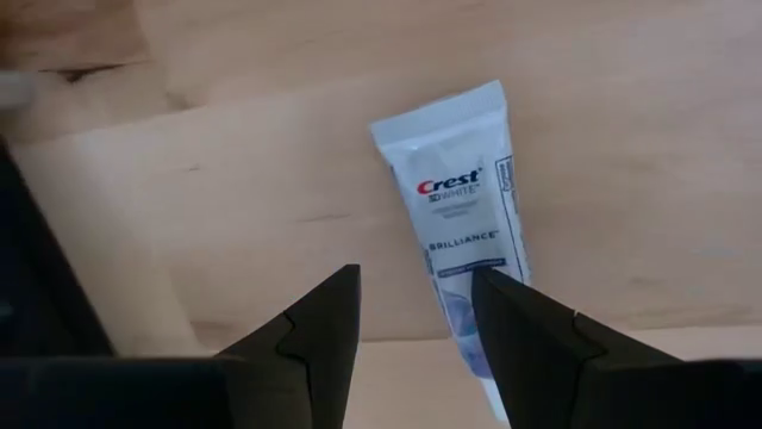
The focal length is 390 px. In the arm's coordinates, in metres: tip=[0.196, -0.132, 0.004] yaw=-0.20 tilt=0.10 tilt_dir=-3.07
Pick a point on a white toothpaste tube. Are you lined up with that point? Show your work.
White toothpaste tube: pixel (458, 215)
Spot straight below the gripper: (421, 244)
Gap right in the image ≈ 0.010 m
Gap up in the image ≈ 0.019 m
Image right, in the arm's axes = (cos(yaw), sin(yaw)) = (cos(-0.20), sin(-0.20)) = (0.980, -0.199)
Image up, in the arm's axes = (-sin(yaw), cos(yaw)) = (0.199, 0.980)
Move = gap right * image right + gap up * image up = 0.010 * (0.980, -0.199) + 0.019 * (0.199, 0.980) = (0.014, 0.017) m
Target = tip + move = (0.196, -0.132) + (0.014, 0.017) = (0.210, -0.115) m
Distance to move = sqrt(0.014^2 + 0.017^2) = 0.022 m
Lined up (within 0.02 m)? 0.022 >= 0.02, so no
